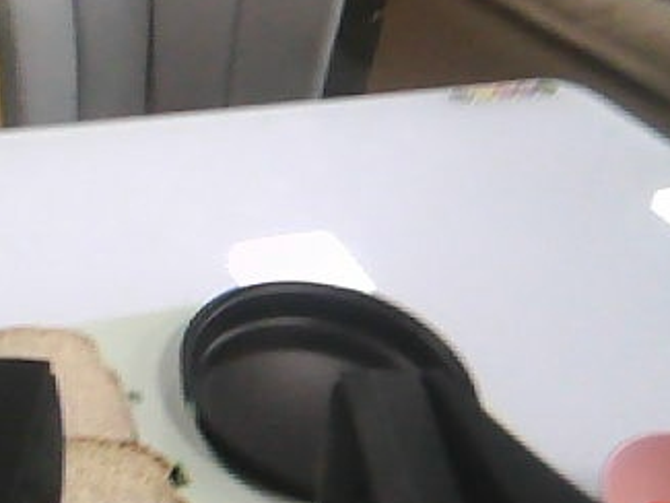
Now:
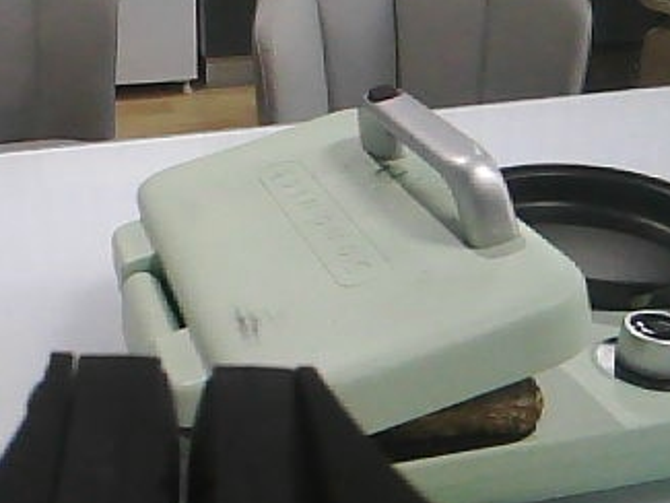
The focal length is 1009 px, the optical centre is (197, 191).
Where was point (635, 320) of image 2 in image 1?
out of view
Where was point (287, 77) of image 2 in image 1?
[29, 29]
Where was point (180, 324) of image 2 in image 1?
out of view
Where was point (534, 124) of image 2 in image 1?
[282, 148]
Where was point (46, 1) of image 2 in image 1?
out of view
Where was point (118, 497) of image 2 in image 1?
on the gripper
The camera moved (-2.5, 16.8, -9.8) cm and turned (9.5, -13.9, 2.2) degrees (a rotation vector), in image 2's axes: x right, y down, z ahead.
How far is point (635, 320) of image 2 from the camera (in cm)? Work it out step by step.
In image 1: out of view, so can't triangulate
Depth by eye ≈ 48.6 cm
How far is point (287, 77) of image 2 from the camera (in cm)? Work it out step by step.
In image 1: (29, 29)
Lens distortion: small
Without the rotation = (29, 29) rotated by (-9.5, 13.9, -2.2) degrees = (274, 201)
Disparity in y = 201 - 77 = 124 px
Pixels from centre = 201 - 191 = 10 px
Depth = (focal length × move down - pixels from centre × move ahead) / disparity = (1009 × 16.8 - 10 × (-9.8)) / 124 = (16951.2 - (-98)) / 124 = 17049.2 / 124 = 137.5 cm
